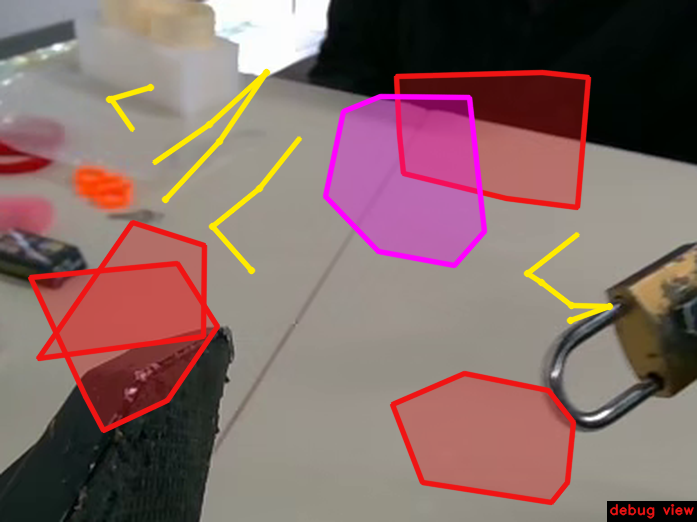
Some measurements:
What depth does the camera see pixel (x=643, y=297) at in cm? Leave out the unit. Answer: 11.7
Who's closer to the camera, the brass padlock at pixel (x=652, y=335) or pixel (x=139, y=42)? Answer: brass padlock at pixel (x=652, y=335)
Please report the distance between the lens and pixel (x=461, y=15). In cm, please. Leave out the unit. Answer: 77.6
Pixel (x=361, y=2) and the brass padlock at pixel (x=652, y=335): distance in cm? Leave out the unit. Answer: 76.3
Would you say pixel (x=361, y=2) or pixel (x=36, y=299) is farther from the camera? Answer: pixel (x=361, y=2)
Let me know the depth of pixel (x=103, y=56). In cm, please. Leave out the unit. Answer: 66.1
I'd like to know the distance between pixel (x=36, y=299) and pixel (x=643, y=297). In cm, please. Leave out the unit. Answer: 34.7
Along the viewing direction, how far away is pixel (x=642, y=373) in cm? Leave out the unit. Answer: 12.0
